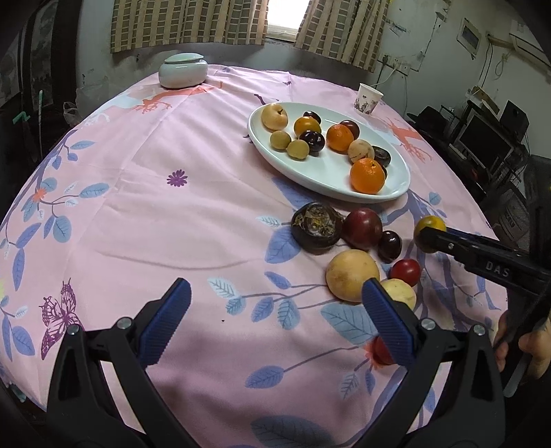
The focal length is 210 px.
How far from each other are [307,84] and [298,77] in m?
0.07

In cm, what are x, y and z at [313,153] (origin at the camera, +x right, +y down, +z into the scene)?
(5.4, -9.4, 29.1)

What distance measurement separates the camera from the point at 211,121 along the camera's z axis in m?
0.32

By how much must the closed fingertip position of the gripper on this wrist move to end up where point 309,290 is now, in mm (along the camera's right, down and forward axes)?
(27, 23, 31)

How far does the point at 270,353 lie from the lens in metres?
0.12

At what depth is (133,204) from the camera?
0.18m

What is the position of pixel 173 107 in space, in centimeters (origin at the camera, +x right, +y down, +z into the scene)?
(-19.9, -21.6, 33.7)

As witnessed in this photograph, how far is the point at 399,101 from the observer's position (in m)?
1.09

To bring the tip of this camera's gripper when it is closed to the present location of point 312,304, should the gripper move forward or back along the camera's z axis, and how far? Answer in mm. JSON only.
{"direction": "forward", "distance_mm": 24}

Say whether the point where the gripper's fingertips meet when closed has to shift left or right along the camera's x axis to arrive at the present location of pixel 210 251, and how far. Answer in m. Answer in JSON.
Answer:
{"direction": "left", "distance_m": 0.053}

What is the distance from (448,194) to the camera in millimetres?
321

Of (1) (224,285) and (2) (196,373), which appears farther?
(1) (224,285)

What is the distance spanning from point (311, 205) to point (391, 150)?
24.3cm

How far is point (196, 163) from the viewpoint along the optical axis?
0.776 feet

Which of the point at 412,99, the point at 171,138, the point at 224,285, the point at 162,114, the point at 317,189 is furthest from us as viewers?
the point at 412,99

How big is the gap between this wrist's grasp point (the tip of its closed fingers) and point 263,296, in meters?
0.03

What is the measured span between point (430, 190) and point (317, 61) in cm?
105.2

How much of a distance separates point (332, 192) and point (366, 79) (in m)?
1.25

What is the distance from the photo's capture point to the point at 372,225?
17.9 centimetres

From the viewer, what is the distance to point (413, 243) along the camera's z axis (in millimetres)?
220

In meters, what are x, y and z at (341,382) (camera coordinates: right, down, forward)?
(0.046, 0.114, 0.109)

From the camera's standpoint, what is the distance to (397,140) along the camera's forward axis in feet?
1.38

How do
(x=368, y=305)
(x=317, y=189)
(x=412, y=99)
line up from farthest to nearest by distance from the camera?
(x=412, y=99)
(x=317, y=189)
(x=368, y=305)

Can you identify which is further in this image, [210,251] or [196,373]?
[210,251]

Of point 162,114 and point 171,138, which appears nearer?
point 171,138

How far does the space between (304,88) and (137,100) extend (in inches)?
18.31

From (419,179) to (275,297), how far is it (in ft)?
1.16
